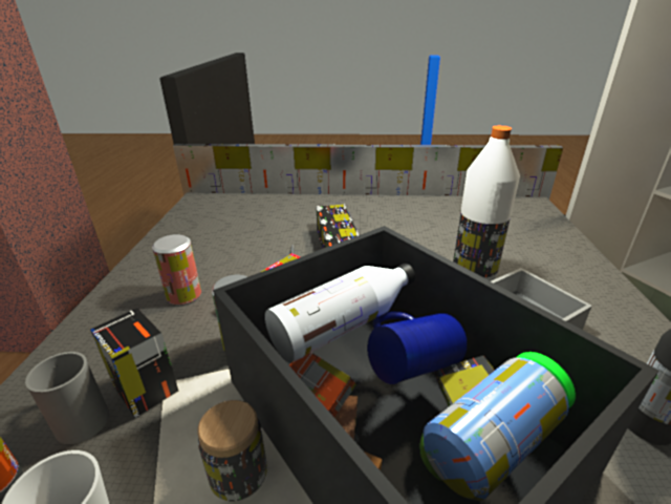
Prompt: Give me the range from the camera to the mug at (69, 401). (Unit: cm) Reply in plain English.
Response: I'd estimate 49.8 centimeters.

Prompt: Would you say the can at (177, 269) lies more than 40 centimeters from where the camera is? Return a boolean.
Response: True

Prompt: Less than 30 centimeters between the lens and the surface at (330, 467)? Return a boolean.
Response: False

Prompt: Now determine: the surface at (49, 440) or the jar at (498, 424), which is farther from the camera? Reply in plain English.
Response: That's the surface at (49, 440).

